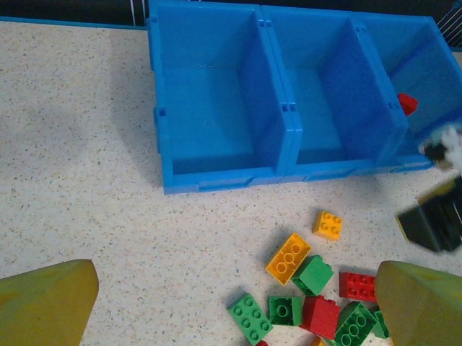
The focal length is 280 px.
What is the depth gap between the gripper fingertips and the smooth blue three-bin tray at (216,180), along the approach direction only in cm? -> around 23.3 cm
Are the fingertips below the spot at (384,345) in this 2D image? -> no
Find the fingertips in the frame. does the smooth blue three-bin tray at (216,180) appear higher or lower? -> higher
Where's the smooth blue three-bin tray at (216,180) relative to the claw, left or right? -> left
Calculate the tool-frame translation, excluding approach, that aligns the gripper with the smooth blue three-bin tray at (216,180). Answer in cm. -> left: 2.3 cm / down: 9.2 cm
